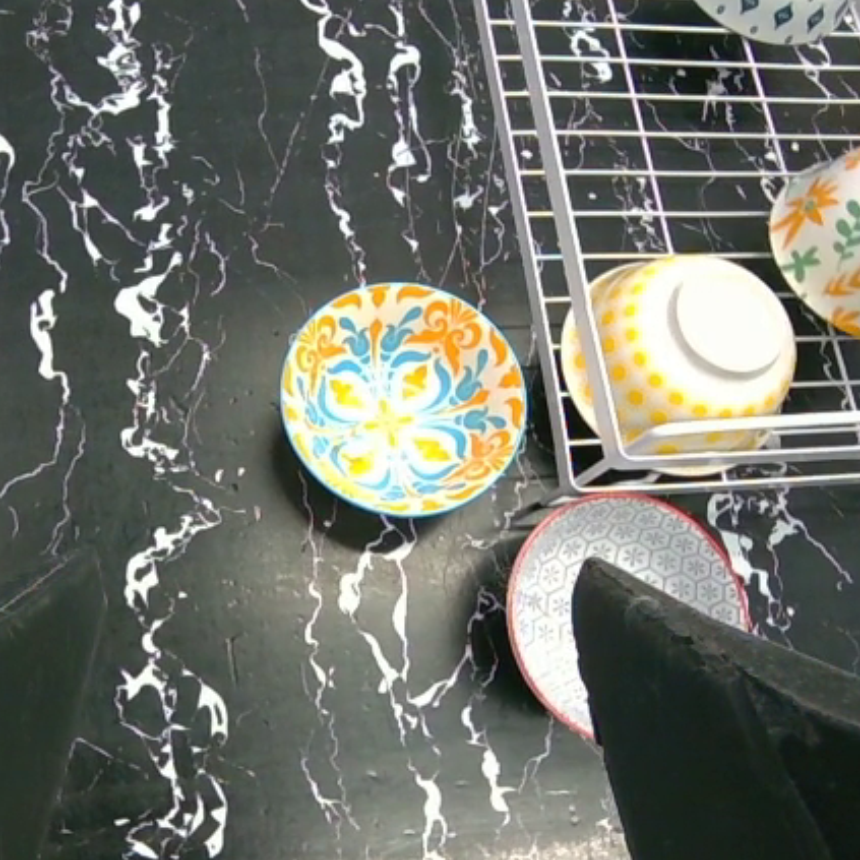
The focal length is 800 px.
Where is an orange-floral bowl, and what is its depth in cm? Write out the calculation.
Position in the image: (401, 381)
Endpoints: (281, 399), (525, 399)
Size in pixels = 525 - 281 = 244 px
True size ≈ 12.1 cm
Depth = focal length * true size / size in pixels = 800 * 12.1 / 244 = 39.7 cm
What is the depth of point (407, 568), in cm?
41.9
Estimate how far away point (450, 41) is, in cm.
51.9
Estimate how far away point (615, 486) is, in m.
0.386
